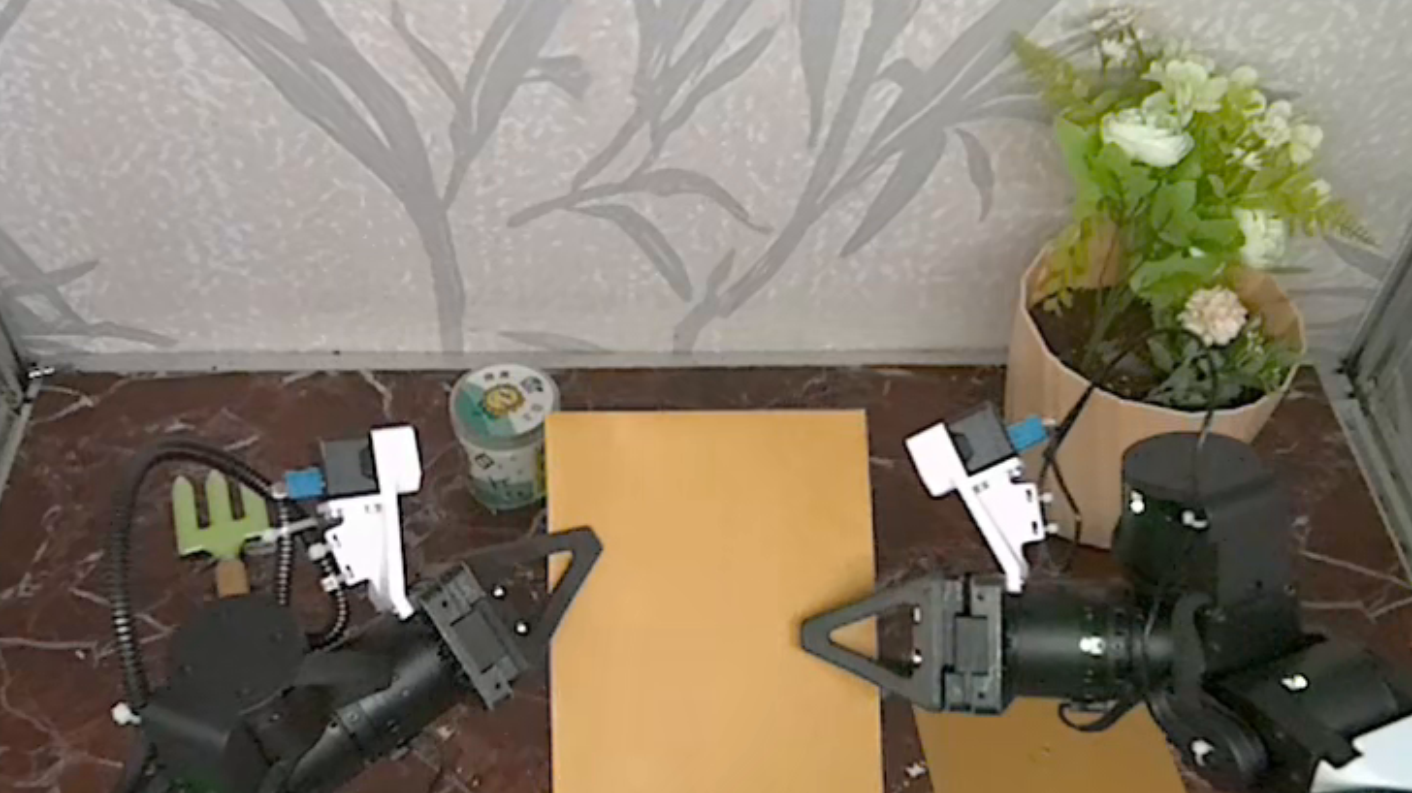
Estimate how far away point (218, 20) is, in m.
1.022
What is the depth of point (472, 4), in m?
1.015
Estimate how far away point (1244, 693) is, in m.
0.590
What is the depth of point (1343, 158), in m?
1.121
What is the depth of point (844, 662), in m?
0.709
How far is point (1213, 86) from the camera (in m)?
0.952
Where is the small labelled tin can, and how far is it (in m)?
(503, 412), 1.086 m
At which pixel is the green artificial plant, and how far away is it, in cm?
(1189, 196), 92.6 cm
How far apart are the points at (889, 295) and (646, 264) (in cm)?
20.9
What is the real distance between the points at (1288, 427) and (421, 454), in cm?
82.2
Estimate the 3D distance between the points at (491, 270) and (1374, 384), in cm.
77.7
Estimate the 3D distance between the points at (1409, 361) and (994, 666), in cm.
78.7
